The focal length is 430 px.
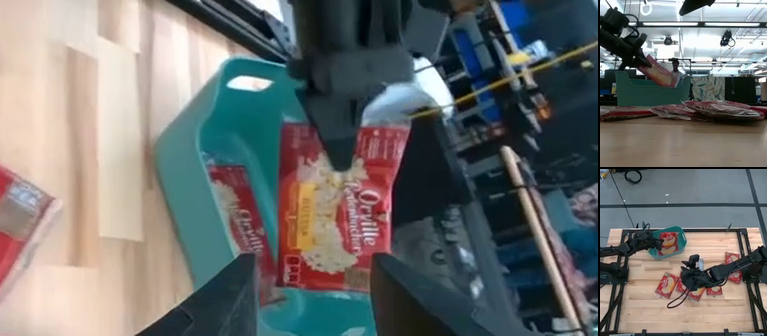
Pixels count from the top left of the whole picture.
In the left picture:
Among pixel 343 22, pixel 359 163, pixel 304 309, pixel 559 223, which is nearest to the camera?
pixel 343 22

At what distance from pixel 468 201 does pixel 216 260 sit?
217.7cm

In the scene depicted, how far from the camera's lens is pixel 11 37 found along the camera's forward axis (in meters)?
0.341

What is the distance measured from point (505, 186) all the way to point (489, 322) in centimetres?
253.3

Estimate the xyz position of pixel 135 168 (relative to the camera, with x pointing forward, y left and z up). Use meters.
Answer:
(0.388, 0.152, 0.000)

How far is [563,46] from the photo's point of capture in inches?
105.77

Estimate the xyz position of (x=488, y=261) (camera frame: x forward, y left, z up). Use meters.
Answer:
(2.275, -1.003, -0.502)

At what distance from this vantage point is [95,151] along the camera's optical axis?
1.191ft

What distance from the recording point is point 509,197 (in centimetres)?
236.1

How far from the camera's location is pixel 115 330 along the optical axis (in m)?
0.313

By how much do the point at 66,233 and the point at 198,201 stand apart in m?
0.106

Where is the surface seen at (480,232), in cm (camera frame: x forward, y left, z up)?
(231.7, -97.5, -34.8)

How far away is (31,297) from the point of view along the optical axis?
276mm

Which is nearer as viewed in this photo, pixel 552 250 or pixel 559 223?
pixel 552 250

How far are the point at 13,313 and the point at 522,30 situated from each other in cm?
324.9

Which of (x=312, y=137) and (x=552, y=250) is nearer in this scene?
(x=312, y=137)

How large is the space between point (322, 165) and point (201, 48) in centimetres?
28.7

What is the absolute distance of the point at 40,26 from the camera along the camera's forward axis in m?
0.366

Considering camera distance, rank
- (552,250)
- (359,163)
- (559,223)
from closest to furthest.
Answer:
(359,163) < (552,250) < (559,223)

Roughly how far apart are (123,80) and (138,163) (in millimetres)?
90

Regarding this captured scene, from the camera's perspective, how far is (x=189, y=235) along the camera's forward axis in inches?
14.98

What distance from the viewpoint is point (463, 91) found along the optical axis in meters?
2.955

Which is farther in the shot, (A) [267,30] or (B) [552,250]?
(B) [552,250]
